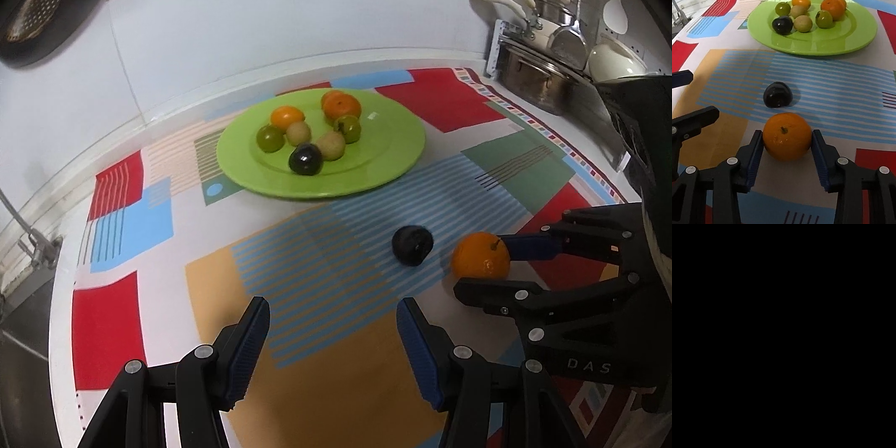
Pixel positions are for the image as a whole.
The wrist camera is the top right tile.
The true width of the loose dark plum near (777,95) is 1.1in.
Ranking the green plate near (860,37) and the orange near (787,136) by depth, the farther comes out as the green plate.
